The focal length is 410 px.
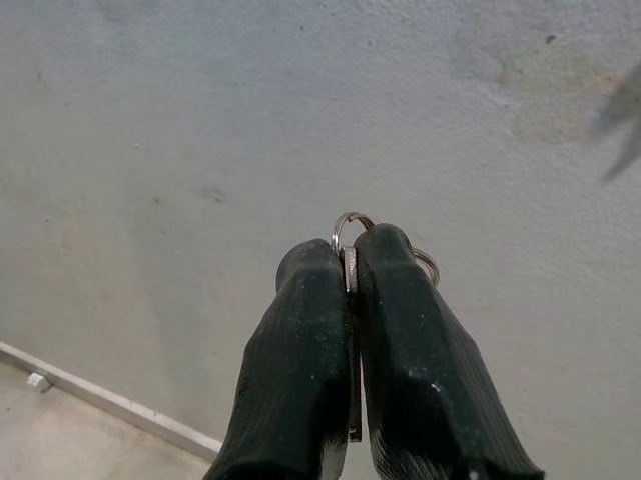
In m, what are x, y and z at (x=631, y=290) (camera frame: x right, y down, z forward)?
(0.198, 0.038, 0.258)

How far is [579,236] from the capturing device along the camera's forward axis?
25.2cm

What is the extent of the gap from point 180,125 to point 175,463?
0.728 meters

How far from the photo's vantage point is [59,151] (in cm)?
42.8

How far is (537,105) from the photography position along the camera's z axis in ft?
0.734

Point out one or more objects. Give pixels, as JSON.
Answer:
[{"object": "key ring", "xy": [349, 240]}]

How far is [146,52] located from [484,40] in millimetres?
245

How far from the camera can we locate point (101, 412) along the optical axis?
86.2 cm

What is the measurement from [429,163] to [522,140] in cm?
5.6

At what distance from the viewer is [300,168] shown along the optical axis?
1.021 ft

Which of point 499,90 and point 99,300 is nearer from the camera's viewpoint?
point 499,90

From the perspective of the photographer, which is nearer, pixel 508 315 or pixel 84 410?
pixel 508 315

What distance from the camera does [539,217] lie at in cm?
25.6

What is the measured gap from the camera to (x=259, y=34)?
0.266 metres

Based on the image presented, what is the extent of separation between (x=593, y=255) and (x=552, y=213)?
3.9cm

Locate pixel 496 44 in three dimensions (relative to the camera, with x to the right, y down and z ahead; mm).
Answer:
(94, -101, 217)

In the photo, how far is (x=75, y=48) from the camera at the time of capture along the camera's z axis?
338 millimetres

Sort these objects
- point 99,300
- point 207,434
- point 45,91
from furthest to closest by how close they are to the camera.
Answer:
point 207,434 → point 99,300 → point 45,91
